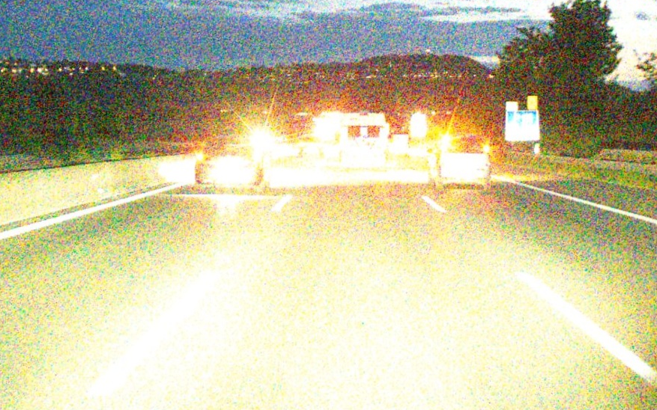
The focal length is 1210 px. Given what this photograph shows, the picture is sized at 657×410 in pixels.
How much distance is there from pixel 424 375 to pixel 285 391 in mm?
1044

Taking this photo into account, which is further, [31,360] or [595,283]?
[595,283]

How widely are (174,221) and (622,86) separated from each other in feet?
197

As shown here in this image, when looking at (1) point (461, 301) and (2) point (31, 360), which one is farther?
(1) point (461, 301)

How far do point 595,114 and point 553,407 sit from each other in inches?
2784

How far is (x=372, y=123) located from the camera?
50.6 metres

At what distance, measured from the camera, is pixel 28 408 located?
6831 mm

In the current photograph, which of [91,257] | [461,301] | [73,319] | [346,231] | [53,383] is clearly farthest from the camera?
[346,231]

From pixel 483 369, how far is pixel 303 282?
5043mm

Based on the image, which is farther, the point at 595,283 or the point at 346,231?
the point at 346,231

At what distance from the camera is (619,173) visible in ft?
142

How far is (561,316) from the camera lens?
1052 cm

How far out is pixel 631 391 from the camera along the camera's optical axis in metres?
7.49

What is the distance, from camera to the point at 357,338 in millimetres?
9353

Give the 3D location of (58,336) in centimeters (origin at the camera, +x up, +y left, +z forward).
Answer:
(-95, 206, 932)

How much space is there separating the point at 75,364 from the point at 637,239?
12836mm

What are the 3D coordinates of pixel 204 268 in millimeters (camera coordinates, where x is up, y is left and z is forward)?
(-703, 1424, 14037)

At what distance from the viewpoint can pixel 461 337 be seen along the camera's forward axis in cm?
938

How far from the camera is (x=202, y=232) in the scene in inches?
753

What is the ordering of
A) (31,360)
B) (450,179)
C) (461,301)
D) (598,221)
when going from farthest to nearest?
(450,179), (598,221), (461,301), (31,360)

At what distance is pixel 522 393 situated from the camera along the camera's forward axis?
7.44 m

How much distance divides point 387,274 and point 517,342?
448 centimetres

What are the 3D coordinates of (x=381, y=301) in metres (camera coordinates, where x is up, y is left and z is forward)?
(-0.86, -0.50, 11.43)
